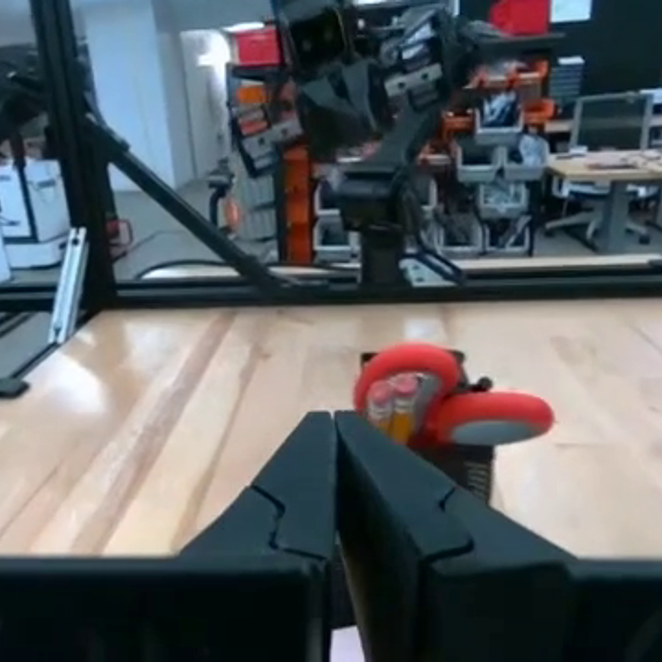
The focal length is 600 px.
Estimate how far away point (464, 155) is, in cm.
215.2
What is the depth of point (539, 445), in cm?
41.1
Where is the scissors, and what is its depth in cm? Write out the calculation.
Position in the image: (449, 412)
Opposite edges: (353, 395), (528, 395)
Apparent size = 528 − 353 = 175 px
Real size ≈ 6.0 cm
Depth = focal length × real size ÷ apparent size = 600 × 6.0 ÷ 175 = 20.6 cm
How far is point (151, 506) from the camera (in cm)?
37.9
